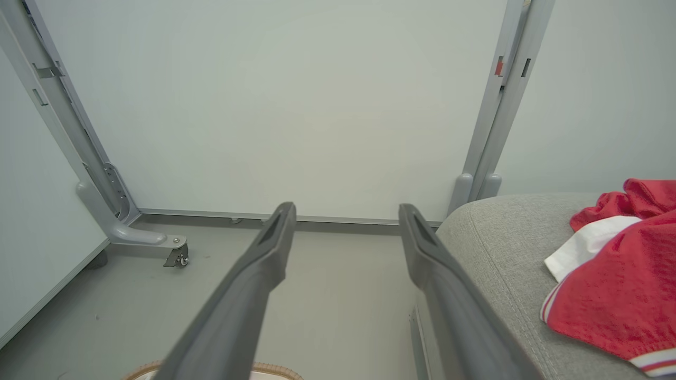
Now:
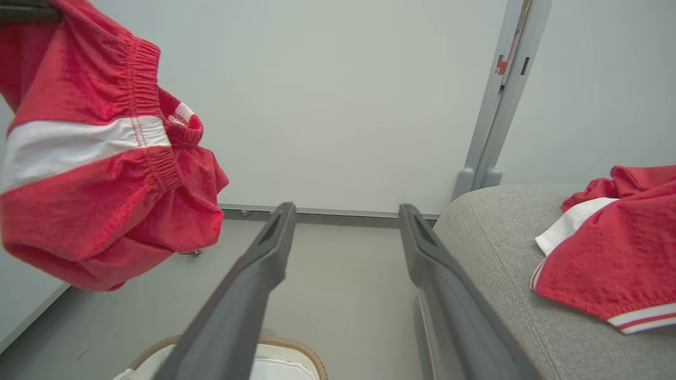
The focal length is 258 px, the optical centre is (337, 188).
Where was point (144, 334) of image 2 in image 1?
[126, 353]
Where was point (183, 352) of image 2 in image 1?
on the gripper
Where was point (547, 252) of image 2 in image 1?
[558, 277]
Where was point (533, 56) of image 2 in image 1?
[534, 57]
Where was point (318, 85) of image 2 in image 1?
[309, 88]
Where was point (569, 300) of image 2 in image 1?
[585, 336]
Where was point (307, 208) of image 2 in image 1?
[301, 216]
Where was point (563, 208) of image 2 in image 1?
[572, 224]
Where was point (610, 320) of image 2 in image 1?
[633, 360]
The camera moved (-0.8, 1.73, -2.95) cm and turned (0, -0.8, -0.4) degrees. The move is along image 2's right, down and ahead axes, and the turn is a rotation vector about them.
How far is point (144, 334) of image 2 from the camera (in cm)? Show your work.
In image 1: (126, 353)
Lens distortion: too large to triangulate
Depth by eye ~ 51.5 cm
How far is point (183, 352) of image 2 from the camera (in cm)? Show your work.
In image 1: it moves with the camera, so can't triangulate
Depth by eye ~ 5.6 cm
